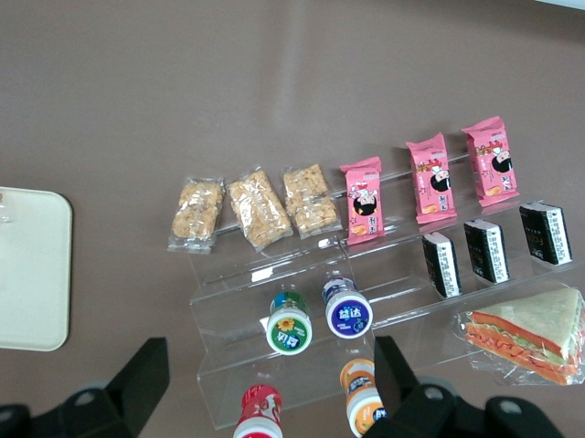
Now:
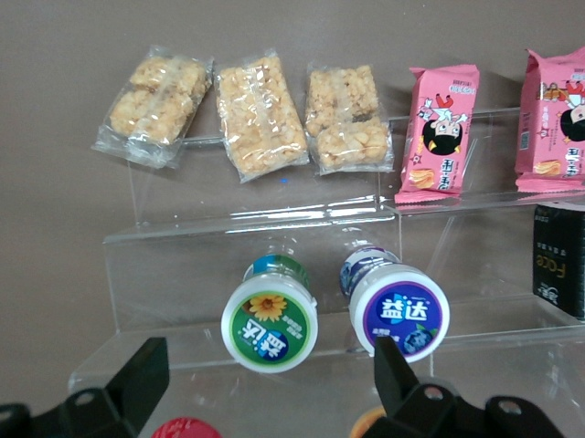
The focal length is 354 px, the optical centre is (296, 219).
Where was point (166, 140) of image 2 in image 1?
[209, 236]
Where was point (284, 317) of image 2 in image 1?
[295, 327]
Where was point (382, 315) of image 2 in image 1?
[340, 317]
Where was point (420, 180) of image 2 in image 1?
[358, 231]
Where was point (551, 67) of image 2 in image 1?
[419, 153]
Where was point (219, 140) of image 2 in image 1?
[237, 227]
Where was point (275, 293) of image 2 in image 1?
[288, 317]
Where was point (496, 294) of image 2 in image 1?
[427, 281]
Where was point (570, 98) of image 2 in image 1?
[433, 168]
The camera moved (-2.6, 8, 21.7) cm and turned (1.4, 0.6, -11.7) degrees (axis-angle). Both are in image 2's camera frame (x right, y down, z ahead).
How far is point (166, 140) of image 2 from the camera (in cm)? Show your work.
Same point in image 1: (209, 236)
Lens distortion: small
Without the rotation = (209, 236) rotated by (-1.4, -0.6, 11.7) degrees = (202, 226)
Parallax in y = 226 - 140 = 86 px
Pixels from centre = 226 - 219 = 7 px
Depth = (focal length * move down - pixels from centre * move ahead) / parallax = (354 * 8 - 7 * 21.7) / 86 = (2832 - 151.9) / 86 = 2680.1 / 86 = 31.2 cm
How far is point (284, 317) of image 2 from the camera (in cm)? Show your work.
Same point in image 1: (295, 327)
Lens distortion: small
Without the rotation = (295, 327) rotated by (-1.4, -0.6, 11.7) degrees = (268, 334)
Parallax in y = 334 - 317 = 17 px
Pixels from centre = 334 - 219 = 115 px
Depth = (focal length * move down - pixels from centre * move ahead) / parallax = (354 * 8 - 115 * 21.7) / 17 = (2832 - 2495.5) / 17 = 336.5 / 17 = 19.8 cm
